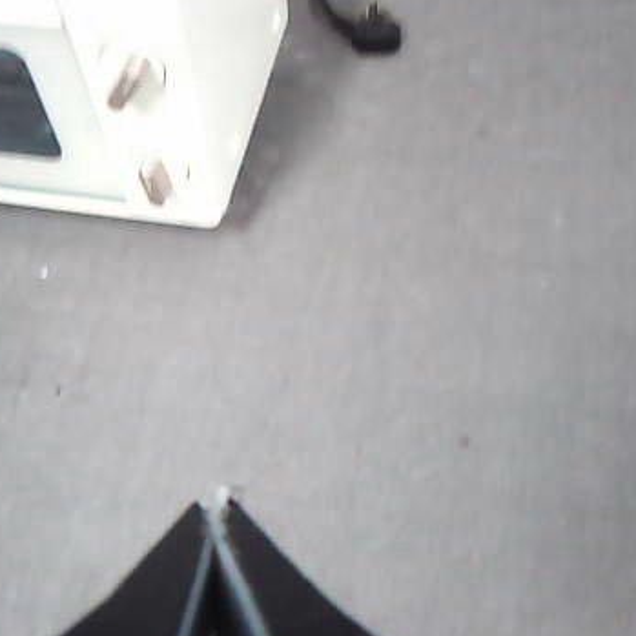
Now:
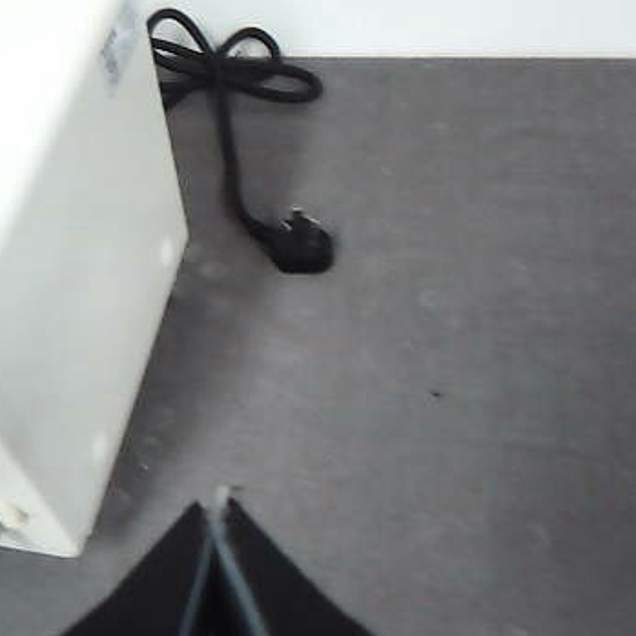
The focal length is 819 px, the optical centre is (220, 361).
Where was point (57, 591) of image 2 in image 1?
[197, 263]
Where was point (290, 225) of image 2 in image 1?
[366, 15]
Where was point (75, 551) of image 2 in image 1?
[217, 222]
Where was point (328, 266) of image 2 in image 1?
[397, 48]
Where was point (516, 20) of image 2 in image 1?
out of view
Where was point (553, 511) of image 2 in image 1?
[563, 203]
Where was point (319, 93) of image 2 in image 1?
out of view
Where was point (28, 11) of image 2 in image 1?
out of view
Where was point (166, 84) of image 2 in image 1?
out of view
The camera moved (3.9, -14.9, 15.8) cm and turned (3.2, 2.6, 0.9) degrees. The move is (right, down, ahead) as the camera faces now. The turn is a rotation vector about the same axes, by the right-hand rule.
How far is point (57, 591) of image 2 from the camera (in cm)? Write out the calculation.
Same point in image 1: (197, 263)
Lens distortion: small
With the camera's turn undone = (197, 263) rotated by (-3.2, -2.6, -0.9) degrees = (159, 310)
Disparity in y = 310 - 591 = -281 px
Pixels from centre = 310 - 361 = -51 px
Depth = (focal length × move down - pixels from centre × move ahead) / disparity = (819 × (-14.9) - (-51) × 15.8) / (-281) = (-12203.1 - (-805.8)) / (-281) = -11397.3 / (-281) = 40.6 cm
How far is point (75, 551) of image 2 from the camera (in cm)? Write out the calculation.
Same point in image 1: (217, 222)
Lens distortion: small
With the camera's turn undone = (217, 222) rotated by (-3.2, -2.6, -0.9) degrees = (178, 269)
Disparity in y = 269 - 551 = -282 px
Pixels from centre = 269 - 361 = -92 px
Depth = (focal length × move down - pixels from centre × move ahead) / disparity = (819 × (-14.9) - (-92) × 15.8) / (-282) = (-12203.1 - (-1453.6)) / (-282) = -10749.5 / (-282) = 38.1 cm
